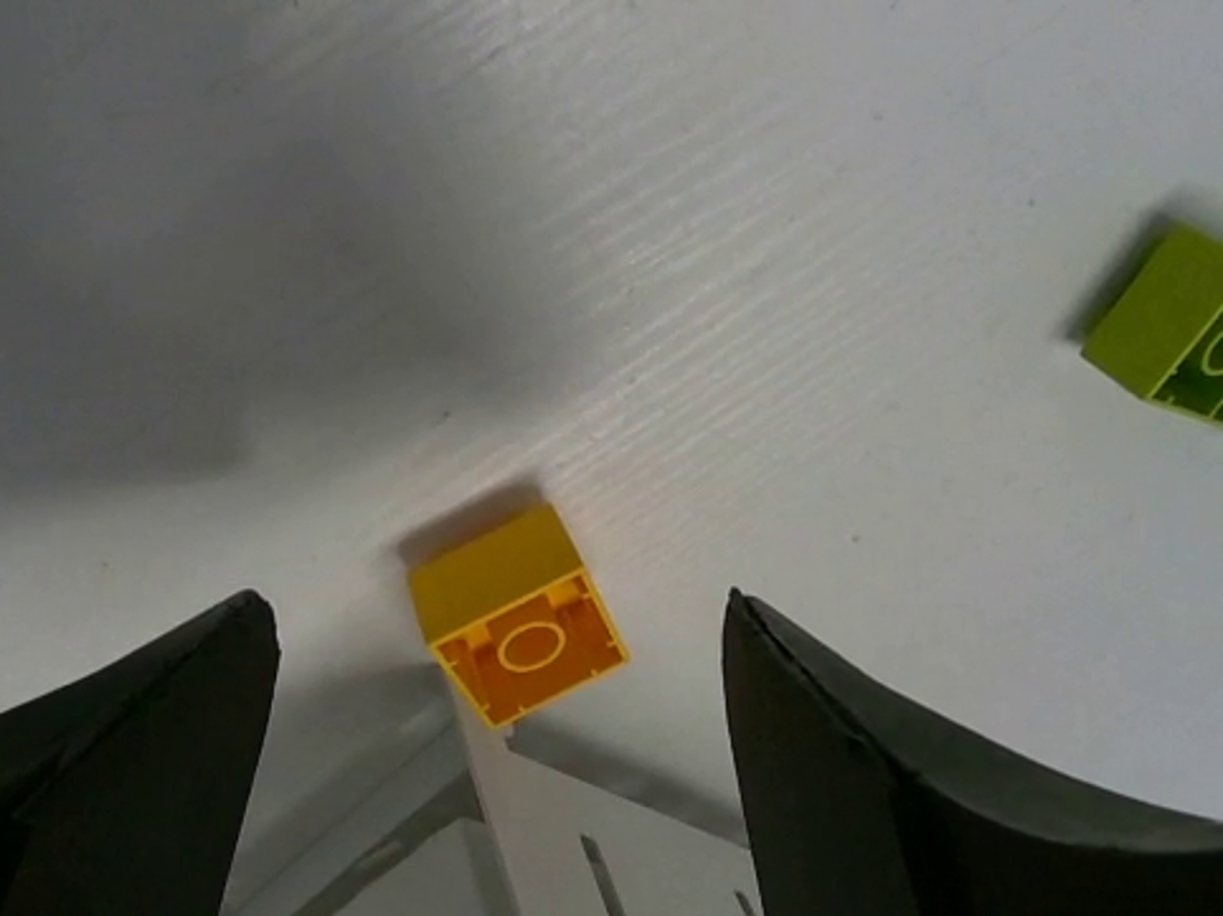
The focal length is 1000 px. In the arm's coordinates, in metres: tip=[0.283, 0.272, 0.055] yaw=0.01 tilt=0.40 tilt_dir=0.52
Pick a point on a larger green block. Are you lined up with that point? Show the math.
Larger green block: at (1211, 336)
Spot straight below the gripper: (425, 447)
Offset right in the picture ≈ 0.155 m
Offset up in the picture ≈ 0.007 m
Picture right, in the arm's axes = (cos(yaw), sin(yaw)) = (cos(0.01), sin(0.01)) = (1.000, 0.010)
Picture up, in the arm's axes = (-sin(yaw), cos(yaw)) = (-0.010, 1.000)
Move = offset right * picture right + offset up * picture up = 0.155 * (1.000, 0.010) + 0.007 * (-0.010, 1.000) = (0.155, 0.009) m
Target = tip + move = (0.283, 0.272) + (0.155, 0.009) = (0.438, 0.281) m
Length of the move = sqrt(0.155^2 + 0.009^2) = 0.155 m
Lined up (within 0.02 m)? 0.155 >= 0.02, so no
